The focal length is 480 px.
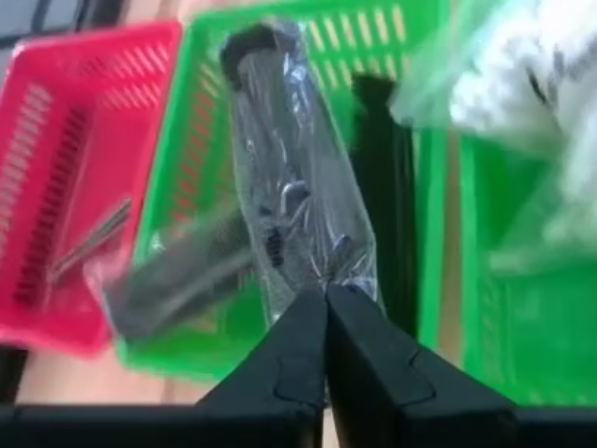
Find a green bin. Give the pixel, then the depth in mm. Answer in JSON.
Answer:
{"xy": [401, 40], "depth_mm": 197}

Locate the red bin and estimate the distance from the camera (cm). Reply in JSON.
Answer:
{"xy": [37, 172], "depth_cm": 26.4}

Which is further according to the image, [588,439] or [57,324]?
[57,324]

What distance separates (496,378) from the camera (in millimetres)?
161

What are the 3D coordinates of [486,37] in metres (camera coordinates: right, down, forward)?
(0.051, -0.051, 0.129)

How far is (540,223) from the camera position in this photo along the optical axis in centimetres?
16.0

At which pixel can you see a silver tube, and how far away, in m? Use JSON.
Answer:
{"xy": [91, 239], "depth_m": 0.260}

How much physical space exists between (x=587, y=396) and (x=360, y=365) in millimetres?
132

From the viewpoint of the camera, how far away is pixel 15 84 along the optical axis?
25.4 centimetres

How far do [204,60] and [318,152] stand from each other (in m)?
0.116

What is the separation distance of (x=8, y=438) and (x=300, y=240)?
0.285ft

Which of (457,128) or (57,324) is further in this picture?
(57,324)

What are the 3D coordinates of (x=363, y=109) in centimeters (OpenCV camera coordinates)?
(2.8, -4.9, 20.4)

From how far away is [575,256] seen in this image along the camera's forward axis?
0.174 metres

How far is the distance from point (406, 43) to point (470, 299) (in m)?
0.115

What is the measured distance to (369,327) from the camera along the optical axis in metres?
0.083

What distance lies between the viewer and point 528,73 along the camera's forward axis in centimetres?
12.4

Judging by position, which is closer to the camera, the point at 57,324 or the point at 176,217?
the point at 176,217

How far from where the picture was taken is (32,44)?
252mm

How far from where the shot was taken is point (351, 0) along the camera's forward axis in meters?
0.186
